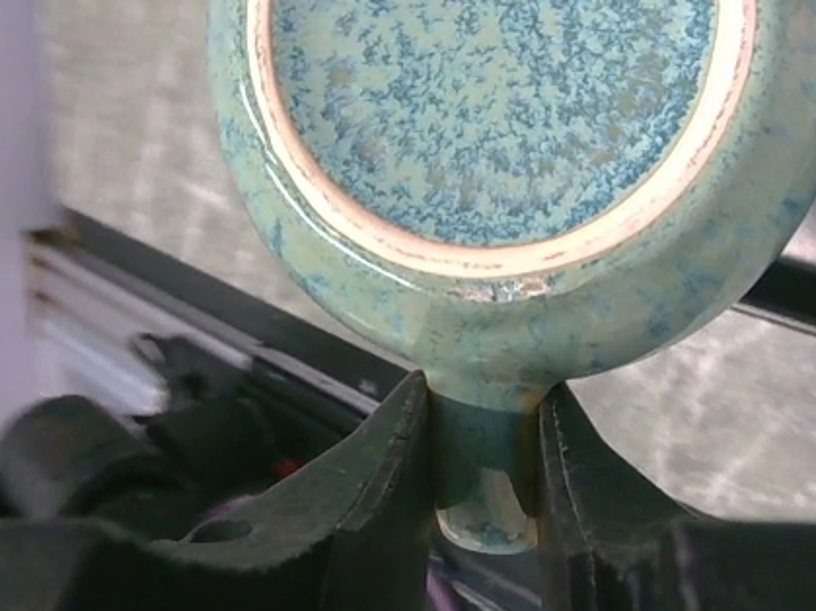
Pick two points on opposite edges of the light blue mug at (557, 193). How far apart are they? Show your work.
Physical size ≈ 8.3 cm
Edge pixels: (240, 193), (813, 193)
Size in the image = 813 − 240 = 573 px
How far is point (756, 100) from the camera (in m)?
0.10
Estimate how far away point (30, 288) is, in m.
0.62
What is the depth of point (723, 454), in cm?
30.1
